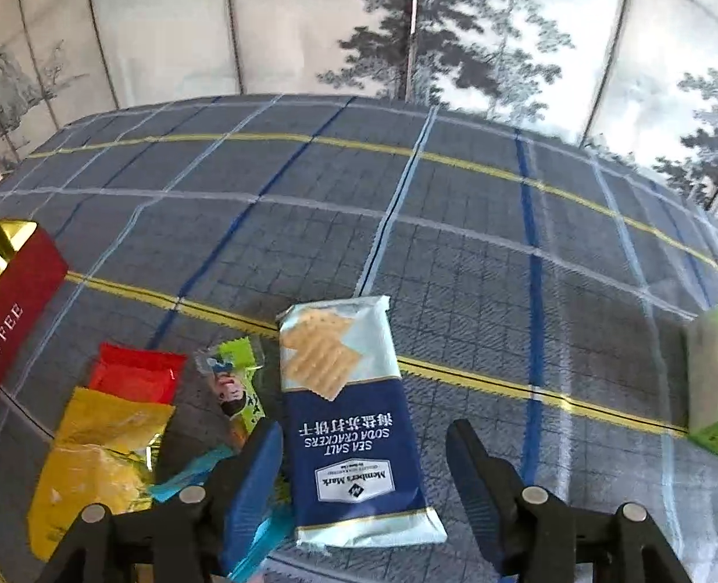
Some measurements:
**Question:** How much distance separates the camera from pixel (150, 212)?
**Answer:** about 0.264 m

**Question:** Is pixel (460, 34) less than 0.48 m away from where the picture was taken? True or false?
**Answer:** false

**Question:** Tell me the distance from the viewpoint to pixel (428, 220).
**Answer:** about 0.251 m

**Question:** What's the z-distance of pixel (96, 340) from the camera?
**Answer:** about 0.180 m

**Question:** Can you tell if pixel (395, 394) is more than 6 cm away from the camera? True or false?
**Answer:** true

